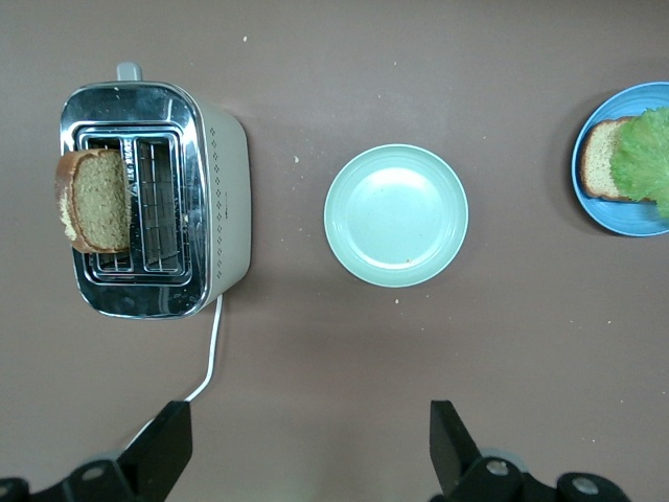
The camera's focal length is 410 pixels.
Q1. Should the end effector go left or right so it's aligned with the toaster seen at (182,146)?
A1. Left.

Q2. The plate seen at (395,214): nearer than 9 inches to the end effector's fingertips? (Y/N)
A2. N.

Q3. Determine the axial distance between the fingertips and the toaster. (in inches)
A3. 10.1 inches.

Q4. you need to point at the toaster - up or down in your camera picture?
A4. Up.

